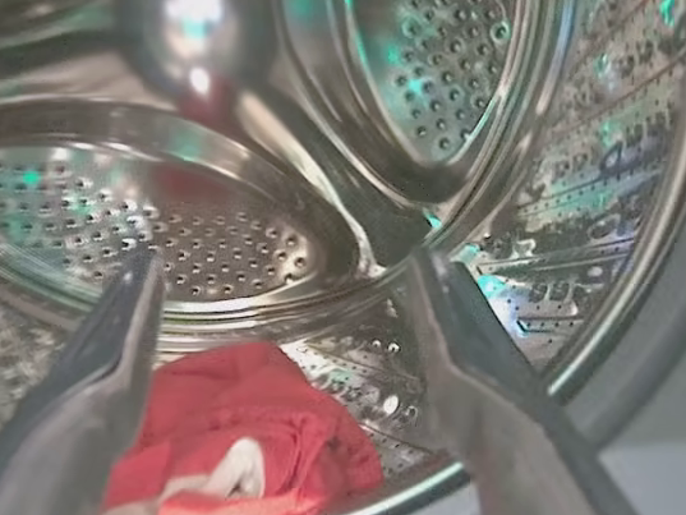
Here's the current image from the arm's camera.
Tell me which of point (487, 354) and point (663, 391) is more distant from the lens. Tell me briefly. -> Point (663, 391).
depth from camera for point (268, 289)
Answer in centimetres. Tell me briefly. -> Estimated at 52 cm.
How far away does point (36, 277) sit from the point where this was shot? Answer in centimetres. Tell me briefly. -> Looks like 46 cm.
Is point (3, 254) less than 30 cm out from the lens? -> No
